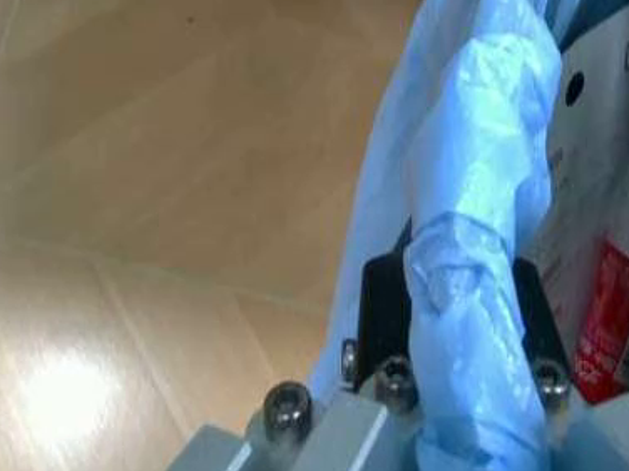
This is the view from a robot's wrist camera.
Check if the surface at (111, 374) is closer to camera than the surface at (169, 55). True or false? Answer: true
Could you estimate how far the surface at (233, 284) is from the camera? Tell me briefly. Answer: It's about 92.2 centimeters away.
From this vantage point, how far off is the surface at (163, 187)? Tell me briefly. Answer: It's roughly 94.7 centimeters from the lens.
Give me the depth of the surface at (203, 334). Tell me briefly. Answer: Its depth is about 89.5 centimeters.
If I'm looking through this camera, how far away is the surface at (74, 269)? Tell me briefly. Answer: 89.6 centimeters.
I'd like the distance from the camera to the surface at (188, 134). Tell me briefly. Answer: The camera is 97.7 centimeters from the surface at (188, 134).
